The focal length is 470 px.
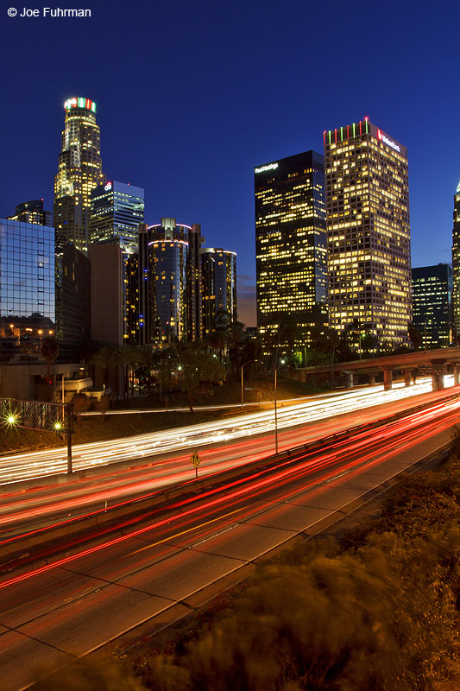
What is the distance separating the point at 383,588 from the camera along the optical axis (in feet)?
32.7

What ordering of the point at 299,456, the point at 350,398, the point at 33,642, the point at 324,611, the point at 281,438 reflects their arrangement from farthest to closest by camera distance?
the point at 350,398, the point at 281,438, the point at 299,456, the point at 33,642, the point at 324,611

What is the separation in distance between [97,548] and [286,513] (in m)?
8.29

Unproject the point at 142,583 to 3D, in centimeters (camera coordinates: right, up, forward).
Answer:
(-264, -720, 1427)

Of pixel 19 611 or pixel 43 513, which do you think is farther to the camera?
pixel 43 513

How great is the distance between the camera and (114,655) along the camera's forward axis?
9.37 meters

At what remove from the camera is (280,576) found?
1075 cm

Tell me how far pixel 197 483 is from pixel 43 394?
56.3 m

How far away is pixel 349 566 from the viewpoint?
1121cm

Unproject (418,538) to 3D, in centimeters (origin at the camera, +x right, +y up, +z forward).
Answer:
(536, -550, 1345)

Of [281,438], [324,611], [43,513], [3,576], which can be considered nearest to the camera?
[324,611]

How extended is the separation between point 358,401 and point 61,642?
2567 inches

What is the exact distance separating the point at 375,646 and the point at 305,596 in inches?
57.1

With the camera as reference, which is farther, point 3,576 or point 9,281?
point 9,281

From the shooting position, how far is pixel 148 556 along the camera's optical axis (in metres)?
16.3

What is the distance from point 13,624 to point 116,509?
8.57 meters

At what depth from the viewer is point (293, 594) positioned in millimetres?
9367

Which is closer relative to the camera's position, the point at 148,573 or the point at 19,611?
the point at 19,611

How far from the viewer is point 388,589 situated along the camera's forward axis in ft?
32.8

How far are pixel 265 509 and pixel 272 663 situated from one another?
560 inches

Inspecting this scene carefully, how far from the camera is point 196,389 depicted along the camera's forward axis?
67.5 metres

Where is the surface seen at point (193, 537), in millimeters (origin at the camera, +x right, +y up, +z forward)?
(-1394, -7386, 18141)

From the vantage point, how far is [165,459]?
34875 millimetres
